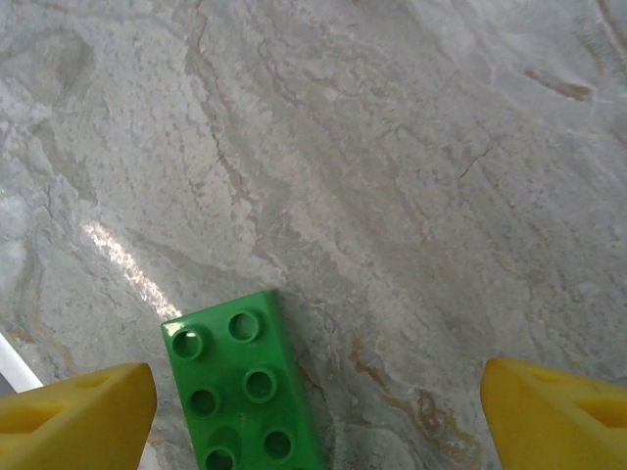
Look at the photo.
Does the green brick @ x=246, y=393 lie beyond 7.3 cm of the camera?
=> Yes.
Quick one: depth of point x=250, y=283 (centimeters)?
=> ~13 cm.
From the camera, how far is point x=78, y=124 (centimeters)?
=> ~14 cm.
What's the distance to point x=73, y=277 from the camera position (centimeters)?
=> ~13 cm.
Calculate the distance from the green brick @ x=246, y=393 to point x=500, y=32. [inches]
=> ~6 in.
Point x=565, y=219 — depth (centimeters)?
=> ~13 cm.
